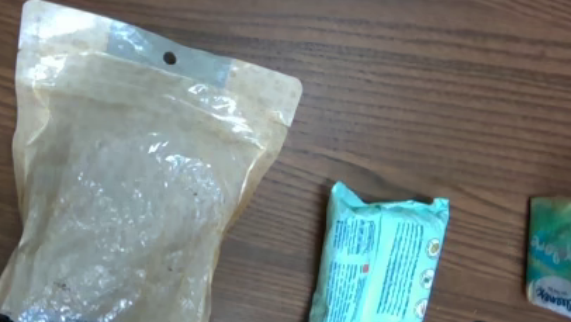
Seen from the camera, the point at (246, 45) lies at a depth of 28.6 cm.
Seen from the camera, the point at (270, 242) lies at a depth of 29.4 cm.
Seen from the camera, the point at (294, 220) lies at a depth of 29.7 cm.
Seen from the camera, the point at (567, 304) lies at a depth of 30.5 cm.
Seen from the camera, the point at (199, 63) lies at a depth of 25.5 cm.
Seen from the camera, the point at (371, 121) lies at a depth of 30.7 cm.
